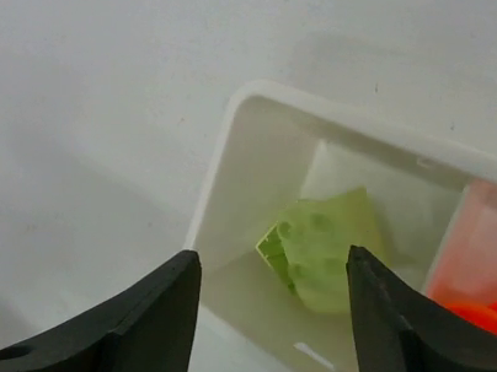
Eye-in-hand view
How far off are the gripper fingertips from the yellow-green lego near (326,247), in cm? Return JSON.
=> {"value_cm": 5.4}
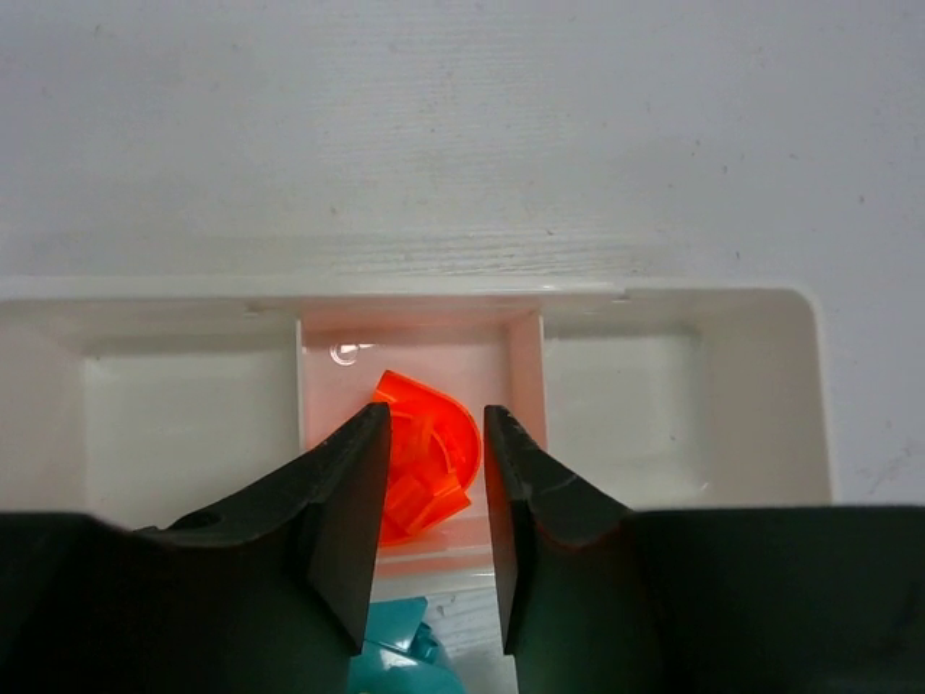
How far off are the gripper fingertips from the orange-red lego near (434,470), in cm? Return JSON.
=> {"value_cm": 6.1}
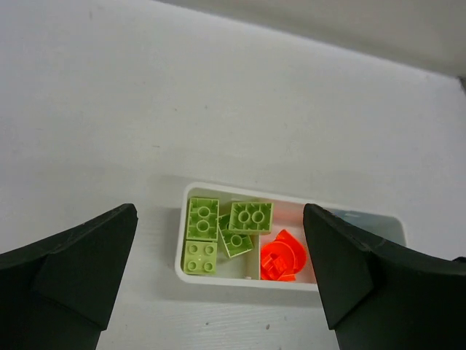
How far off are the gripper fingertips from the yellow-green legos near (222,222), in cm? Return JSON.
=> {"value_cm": 17.8}
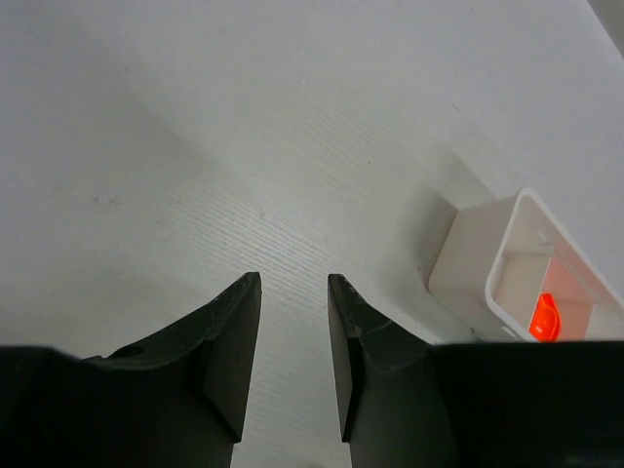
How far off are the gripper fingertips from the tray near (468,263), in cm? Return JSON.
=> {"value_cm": 16.5}
